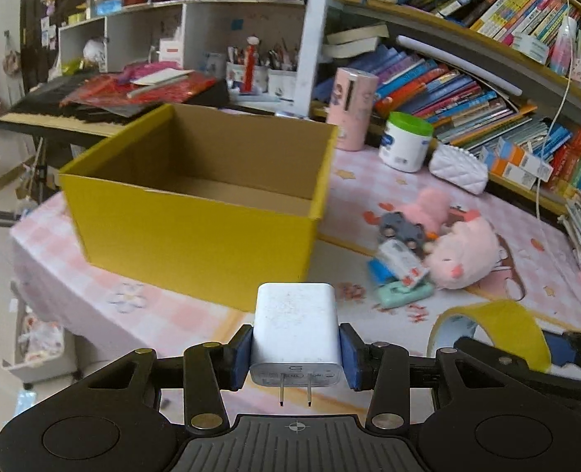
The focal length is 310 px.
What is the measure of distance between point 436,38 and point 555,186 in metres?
0.485

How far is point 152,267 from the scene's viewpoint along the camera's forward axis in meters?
0.271

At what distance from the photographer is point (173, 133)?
1.348 ft

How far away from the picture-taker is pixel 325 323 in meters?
0.139

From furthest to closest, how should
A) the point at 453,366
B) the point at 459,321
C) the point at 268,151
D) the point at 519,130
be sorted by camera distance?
1. the point at 519,130
2. the point at 268,151
3. the point at 459,321
4. the point at 453,366

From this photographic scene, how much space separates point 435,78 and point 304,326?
2.259 ft

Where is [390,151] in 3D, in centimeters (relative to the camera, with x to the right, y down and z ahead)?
(19.2, -16.5, 56.1)

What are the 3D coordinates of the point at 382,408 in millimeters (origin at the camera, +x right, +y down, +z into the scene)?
(22, 40, 62)

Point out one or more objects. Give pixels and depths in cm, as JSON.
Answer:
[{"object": "pink checked tablecloth", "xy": [379, 177], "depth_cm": 53.6}, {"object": "pink plush toy", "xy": [463, 256], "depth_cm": 30.2}, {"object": "white charger plug", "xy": [295, 330], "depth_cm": 13.6}]

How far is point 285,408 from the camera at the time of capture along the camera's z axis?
21.4cm

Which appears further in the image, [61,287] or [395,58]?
[395,58]

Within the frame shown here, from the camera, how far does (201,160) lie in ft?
1.419

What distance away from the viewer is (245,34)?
0.883m

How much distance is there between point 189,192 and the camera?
1.382 ft

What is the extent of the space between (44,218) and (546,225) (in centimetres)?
96.5

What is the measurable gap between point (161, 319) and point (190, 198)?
4.84 inches

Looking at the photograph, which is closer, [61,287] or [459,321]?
[459,321]

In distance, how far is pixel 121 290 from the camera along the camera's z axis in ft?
0.909
